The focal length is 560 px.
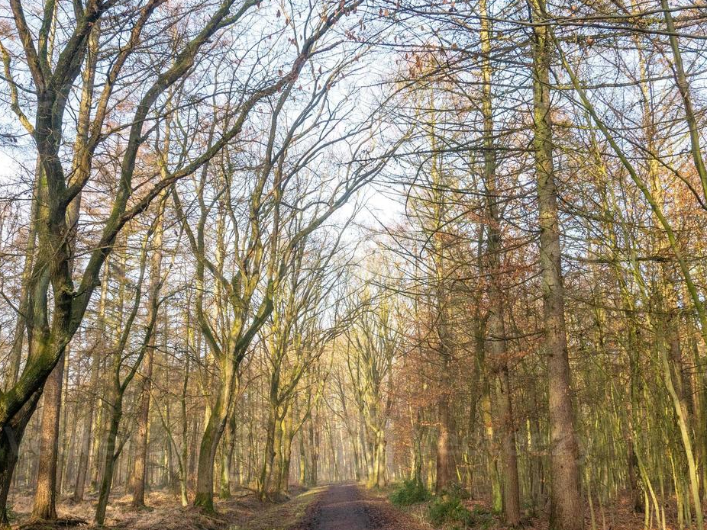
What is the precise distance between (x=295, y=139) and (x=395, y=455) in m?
33.8

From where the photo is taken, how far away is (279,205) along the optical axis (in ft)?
58.7

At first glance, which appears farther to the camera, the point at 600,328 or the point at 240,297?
the point at 240,297

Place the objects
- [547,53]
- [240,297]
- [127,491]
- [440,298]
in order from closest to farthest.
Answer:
[547,53], [440,298], [240,297], [127,491]

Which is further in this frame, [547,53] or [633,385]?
[633,385]

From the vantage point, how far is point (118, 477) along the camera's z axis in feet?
149

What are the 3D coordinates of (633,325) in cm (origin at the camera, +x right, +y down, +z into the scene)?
(463, 101, 918)

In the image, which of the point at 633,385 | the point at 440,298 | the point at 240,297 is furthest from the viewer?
the point at 240,297

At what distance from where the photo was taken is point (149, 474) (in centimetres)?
4771

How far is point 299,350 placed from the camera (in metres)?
27.9

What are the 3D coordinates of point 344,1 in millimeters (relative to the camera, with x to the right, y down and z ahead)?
(-140, -4206, 9159)

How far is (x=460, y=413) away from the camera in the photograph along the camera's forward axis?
24.9m

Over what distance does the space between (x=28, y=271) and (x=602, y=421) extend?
1416 centimetres

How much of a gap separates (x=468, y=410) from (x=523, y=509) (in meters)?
7.53

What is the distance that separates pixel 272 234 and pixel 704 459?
1268 centimetres

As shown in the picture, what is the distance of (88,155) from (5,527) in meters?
6.49

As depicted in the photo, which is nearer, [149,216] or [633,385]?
[633,385]

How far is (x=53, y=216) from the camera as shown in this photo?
354 inches

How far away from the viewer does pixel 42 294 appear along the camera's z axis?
9.40 meters

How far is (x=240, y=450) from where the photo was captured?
4946cm

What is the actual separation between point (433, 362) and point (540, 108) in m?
9.16

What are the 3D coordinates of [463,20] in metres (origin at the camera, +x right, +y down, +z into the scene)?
(1.03, -2.28, 5.35)

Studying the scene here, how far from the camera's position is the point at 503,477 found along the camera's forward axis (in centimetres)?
1449
